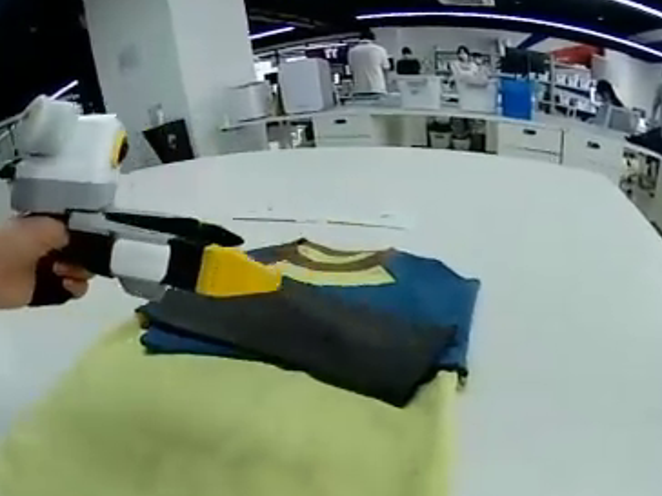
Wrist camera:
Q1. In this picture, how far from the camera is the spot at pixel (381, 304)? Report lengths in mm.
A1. 346 millimeters

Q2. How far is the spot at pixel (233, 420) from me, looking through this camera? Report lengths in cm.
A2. 24.1 centimeters

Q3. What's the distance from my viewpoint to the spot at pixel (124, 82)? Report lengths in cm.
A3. 284.5 centimeters

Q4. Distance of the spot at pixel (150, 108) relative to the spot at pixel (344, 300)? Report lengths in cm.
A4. 321.0 centimeters

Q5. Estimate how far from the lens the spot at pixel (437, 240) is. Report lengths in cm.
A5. 48.5 centimeters

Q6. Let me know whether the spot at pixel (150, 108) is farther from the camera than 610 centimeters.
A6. no

